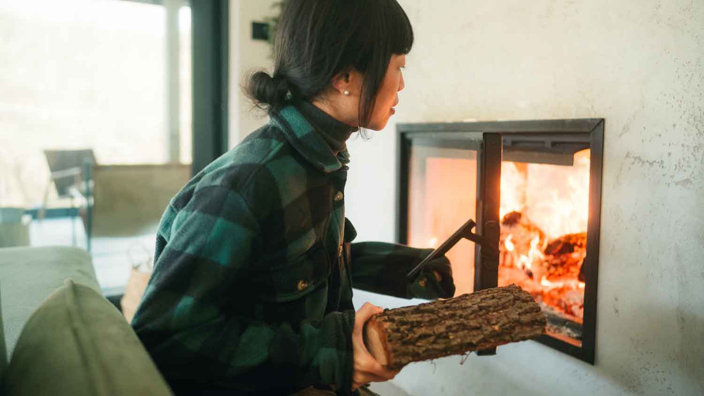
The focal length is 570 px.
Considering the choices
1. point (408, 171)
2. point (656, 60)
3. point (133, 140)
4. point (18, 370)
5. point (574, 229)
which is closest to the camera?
point (18, 370)

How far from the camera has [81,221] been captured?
2.58 meters

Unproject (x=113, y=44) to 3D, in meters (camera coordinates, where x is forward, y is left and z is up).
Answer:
(2.51, 1.06, 0.68)

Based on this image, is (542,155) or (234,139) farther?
(234,139)

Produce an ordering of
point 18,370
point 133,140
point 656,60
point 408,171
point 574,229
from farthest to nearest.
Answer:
1. point 133,140
2. point 408,171
3. point 574,229
4. point 656,60
5. point 18,370

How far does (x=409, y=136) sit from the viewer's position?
1.88m

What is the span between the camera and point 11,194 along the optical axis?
239 cm

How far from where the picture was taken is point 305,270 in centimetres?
87

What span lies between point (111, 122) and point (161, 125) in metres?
0.22

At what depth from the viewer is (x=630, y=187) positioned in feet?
3.87

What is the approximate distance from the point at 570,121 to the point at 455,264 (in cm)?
66

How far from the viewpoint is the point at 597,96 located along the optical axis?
48.9 inches

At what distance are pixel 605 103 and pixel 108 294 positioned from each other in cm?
230

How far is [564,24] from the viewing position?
1.30m

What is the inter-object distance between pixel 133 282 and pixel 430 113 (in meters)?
1.34

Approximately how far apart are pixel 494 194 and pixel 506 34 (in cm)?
58

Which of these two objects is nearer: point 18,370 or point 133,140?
point 18,370

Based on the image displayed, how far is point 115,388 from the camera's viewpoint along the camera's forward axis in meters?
0.47

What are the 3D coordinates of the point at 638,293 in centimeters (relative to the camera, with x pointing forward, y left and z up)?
(117, -59, -20)

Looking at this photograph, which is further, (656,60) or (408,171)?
(408,171)

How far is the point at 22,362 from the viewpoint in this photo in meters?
0.56

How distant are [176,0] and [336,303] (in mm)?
2105

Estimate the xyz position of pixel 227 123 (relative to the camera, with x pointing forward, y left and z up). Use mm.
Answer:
(2793, 612, 369)
